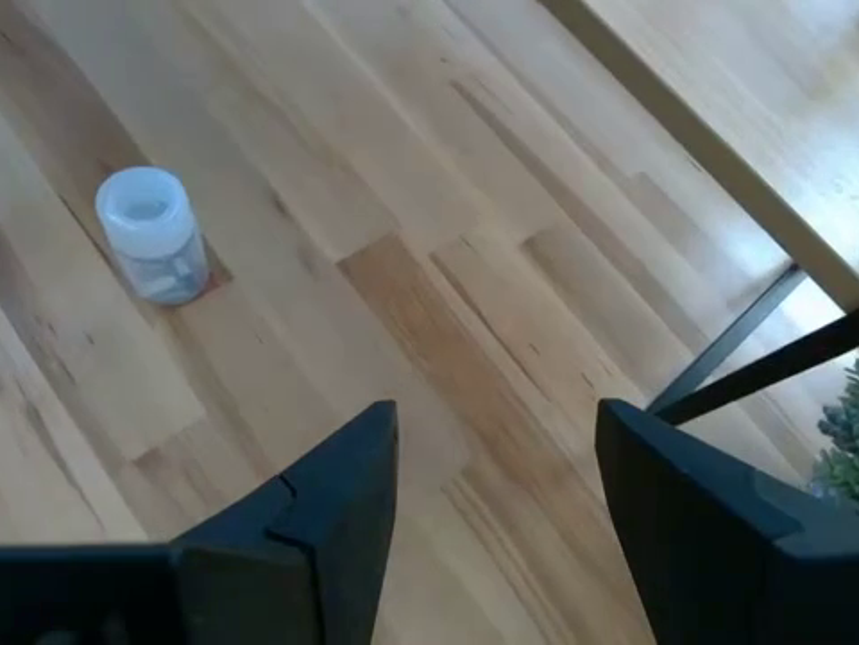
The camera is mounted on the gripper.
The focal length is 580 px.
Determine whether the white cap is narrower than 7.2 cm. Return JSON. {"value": true}
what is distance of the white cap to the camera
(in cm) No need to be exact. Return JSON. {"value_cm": 22}
